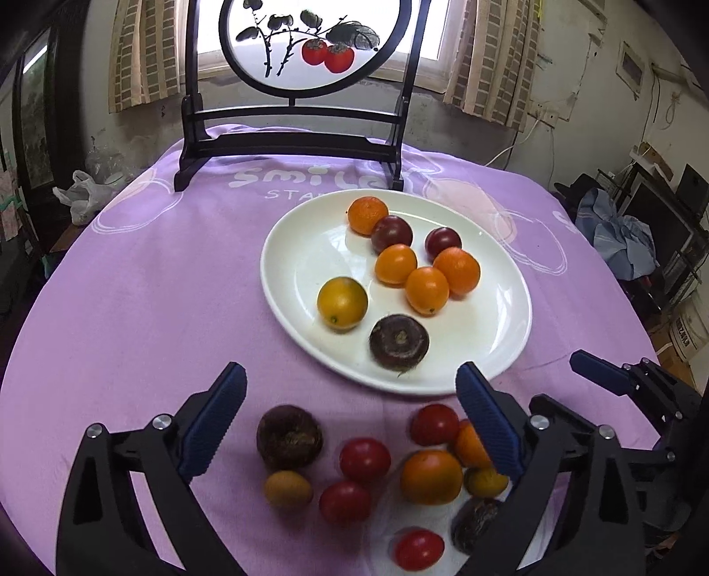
Suppose a sound pulse were emitted from the camera. Which would it hit sooner, the orange tangerine @ x=457, y=270 or the round painted screen @ x=293, y=146? Answer: the orange tangerine
To tow the orange tangerine @ x=457, y=270 over to the round painted screen @ x=293, y=146, which way should the robot drag it, right or left? Answer: left
Suppose the round painted screen @ x=293, y=146 got nudged directly toward the orange tangerine @ x=457, y=270. Would it move to the right or left in the image? Answer: right
Rotating the picture 90 degrees counterclockwise, which would sit farther left, the round painted screen @ x=293, y=146 or the dark brown round fruit @ x=399, y=341? Answer: the round painted screen
If a ripple spread out evenly in all directions from the camera, which object would it pass second, the round painted screen @ x=293, y=146 or the dark brown round fruit @ x=399, y=341? Answer: the round painted screen
